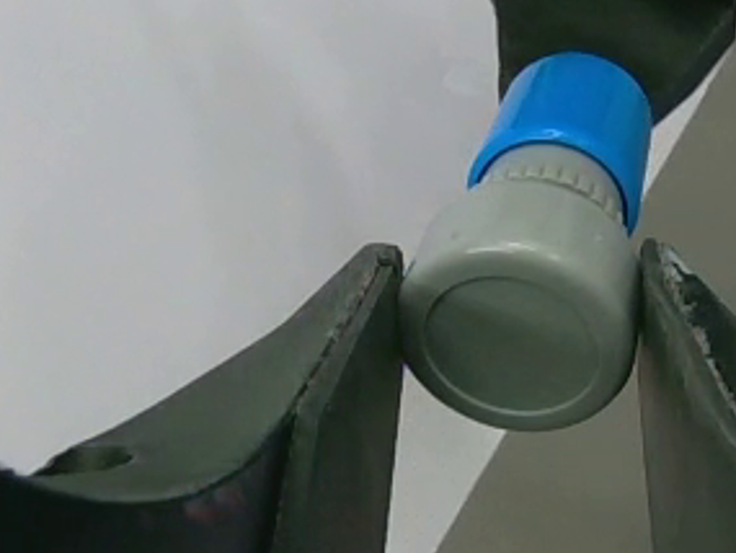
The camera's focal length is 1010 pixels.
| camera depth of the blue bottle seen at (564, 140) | 151mm |
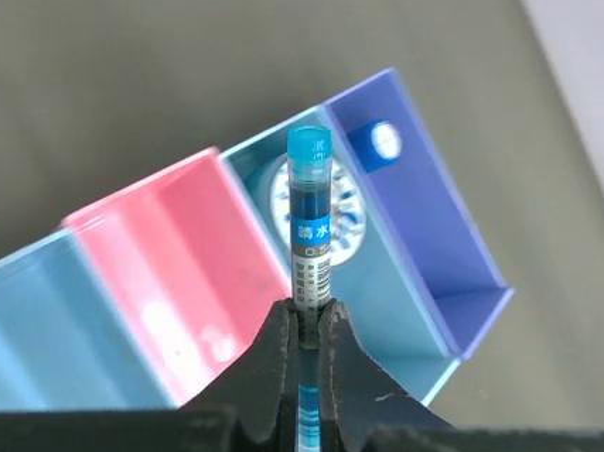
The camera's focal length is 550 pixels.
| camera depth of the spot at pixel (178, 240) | 304mm |
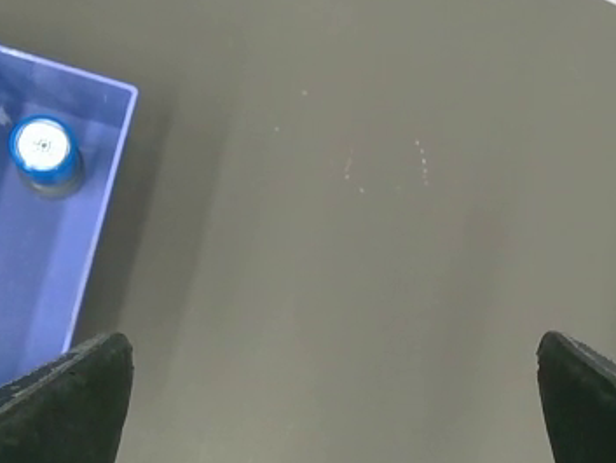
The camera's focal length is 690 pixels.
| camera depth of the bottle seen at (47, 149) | 313mm |
